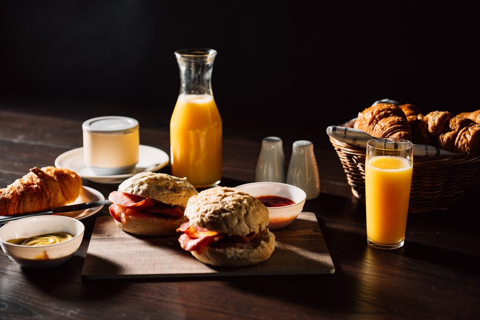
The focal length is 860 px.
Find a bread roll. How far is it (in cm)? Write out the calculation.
Pixel: (158, 207)
Edge pixels: (109, 211), (197, 193)
Apparent size = √((197 - 109)² + (211 - 193)²) = 90 px
True size ≈ 11.3 cm
Depth = focal length × true size / apparent size = 860 × 11.3 / 90 = 108.0 cm
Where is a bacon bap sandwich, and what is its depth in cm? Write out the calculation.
Pixel: (226, 228)
Edge pixels: (185, 215), (274, 241)
Apparent size = √((274 - 185)² + (241 - 215)²) = 93 px
True size ≈ 10.9 cm
Depth = focal length × true size / apparent size = 860 × 10.9 / 93 = 100.8 cm
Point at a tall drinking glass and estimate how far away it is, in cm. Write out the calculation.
Pixel: (387, 190)
Edge pixels: (384, 248), (389, 138)
Apparent size = √((389 - 384)² + (248 - 138)²) = 110 px
True size ≈ 13.6 cm
Depth = focal length × true size / apparent size = 860 × 13.6 / 110 = 106.3 cm
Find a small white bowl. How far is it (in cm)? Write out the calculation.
Pixel: (281, 191)
Edge pixels: (241, 184), (299, 213)
Apparent size = √((299 - 241)² + (213 - 184)²) = 65 px
True size ≈ 8.6 cm
Depth = focal length × true size / apparent size = 860 × 8.6 / 65 = 113.8 cm
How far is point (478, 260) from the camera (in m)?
1.055
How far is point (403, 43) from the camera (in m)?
1.650
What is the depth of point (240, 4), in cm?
173.6
